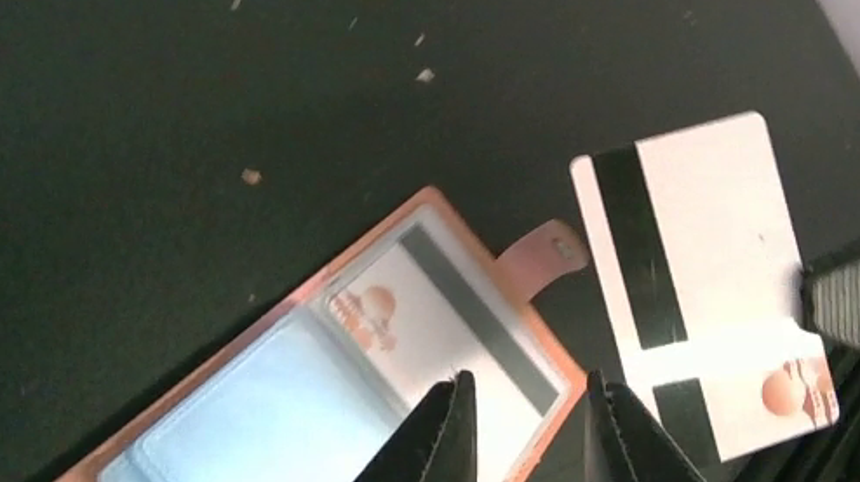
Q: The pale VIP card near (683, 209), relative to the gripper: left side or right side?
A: right
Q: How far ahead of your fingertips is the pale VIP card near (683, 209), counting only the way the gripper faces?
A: approx. 83mm
